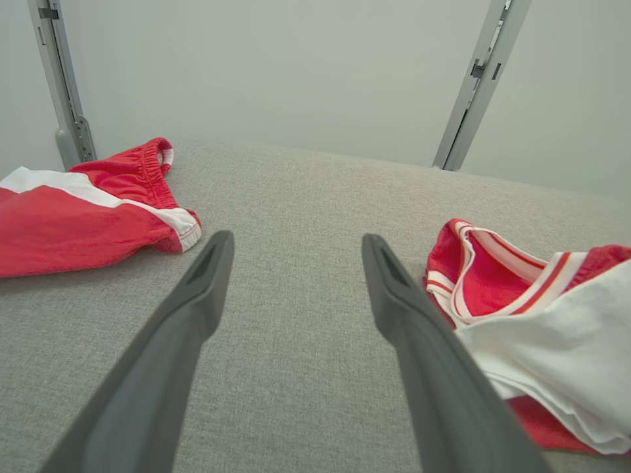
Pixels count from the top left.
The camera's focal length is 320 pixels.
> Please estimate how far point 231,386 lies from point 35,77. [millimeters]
Looks like 803 millimeters.
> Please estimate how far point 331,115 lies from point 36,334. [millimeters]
Looks like 756 millimeters.
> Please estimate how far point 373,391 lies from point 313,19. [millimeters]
Looks like 754 millimeters.
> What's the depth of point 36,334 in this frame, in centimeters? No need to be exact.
That's 19 centimeters.
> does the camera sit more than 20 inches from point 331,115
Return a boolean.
true
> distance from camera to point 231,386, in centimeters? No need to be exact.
About 19 centimeters from the camera.
